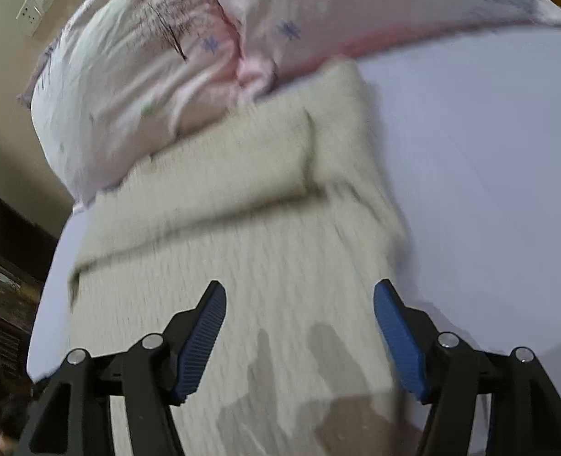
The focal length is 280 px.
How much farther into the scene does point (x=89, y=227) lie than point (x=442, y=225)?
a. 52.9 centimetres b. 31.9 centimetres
b
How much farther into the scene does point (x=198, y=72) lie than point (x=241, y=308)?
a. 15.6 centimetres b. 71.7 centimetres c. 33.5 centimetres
a
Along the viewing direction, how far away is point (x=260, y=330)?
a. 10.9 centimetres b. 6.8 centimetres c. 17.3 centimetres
c
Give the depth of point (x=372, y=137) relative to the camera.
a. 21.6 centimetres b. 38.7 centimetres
a
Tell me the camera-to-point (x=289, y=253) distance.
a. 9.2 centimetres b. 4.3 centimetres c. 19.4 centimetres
c
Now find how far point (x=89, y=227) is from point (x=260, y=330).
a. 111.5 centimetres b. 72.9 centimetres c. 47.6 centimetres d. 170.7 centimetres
c
